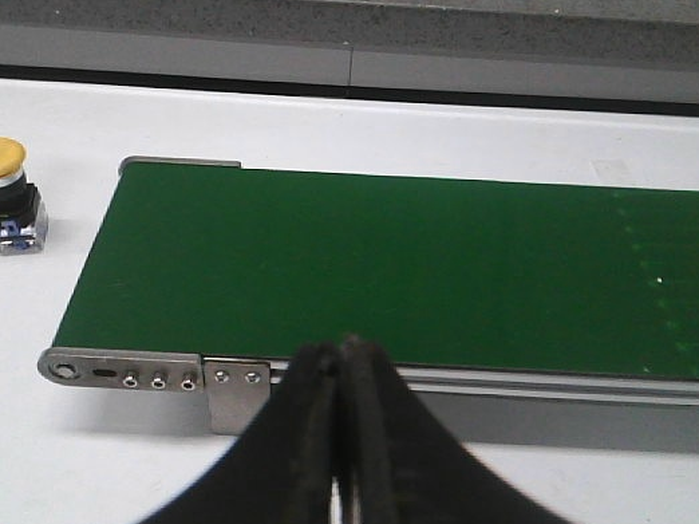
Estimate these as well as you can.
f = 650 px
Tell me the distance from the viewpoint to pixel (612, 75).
0.596 m
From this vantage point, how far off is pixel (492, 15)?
0.551 m
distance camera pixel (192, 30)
0.569 m
